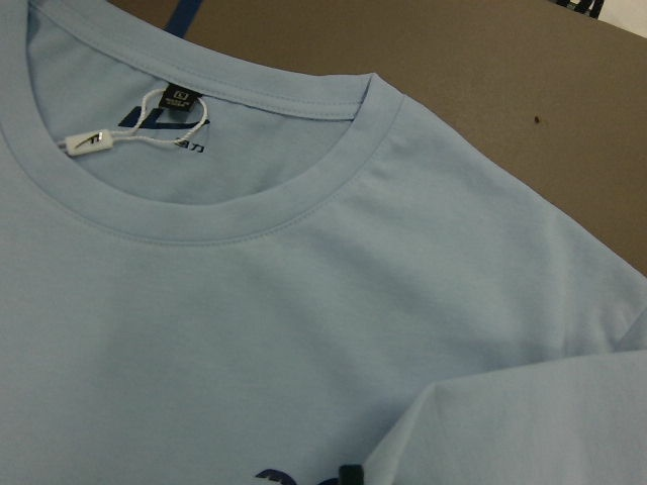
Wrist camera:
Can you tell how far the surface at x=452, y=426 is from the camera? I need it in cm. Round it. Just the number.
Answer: 18
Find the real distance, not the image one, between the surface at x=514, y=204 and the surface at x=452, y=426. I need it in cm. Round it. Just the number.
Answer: 11
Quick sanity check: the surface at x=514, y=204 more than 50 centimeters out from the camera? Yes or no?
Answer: no
